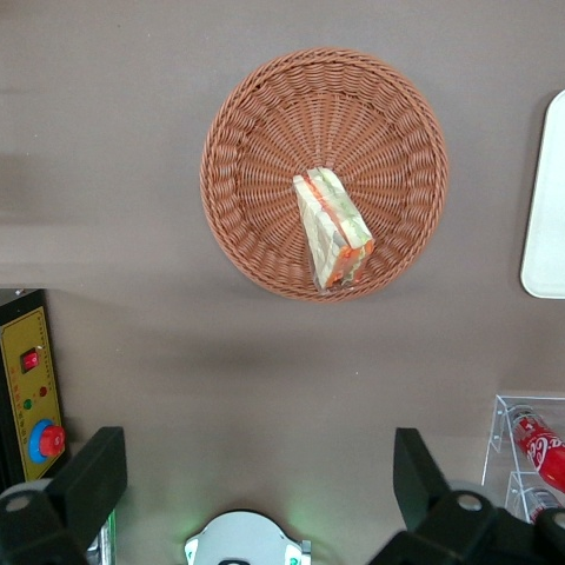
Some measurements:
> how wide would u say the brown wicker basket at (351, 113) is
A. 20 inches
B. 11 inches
B
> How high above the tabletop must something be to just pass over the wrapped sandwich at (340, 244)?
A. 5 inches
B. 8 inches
A
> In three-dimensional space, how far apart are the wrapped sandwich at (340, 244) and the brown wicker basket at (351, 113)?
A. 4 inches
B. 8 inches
B
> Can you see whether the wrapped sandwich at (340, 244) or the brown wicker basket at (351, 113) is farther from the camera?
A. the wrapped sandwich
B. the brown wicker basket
B
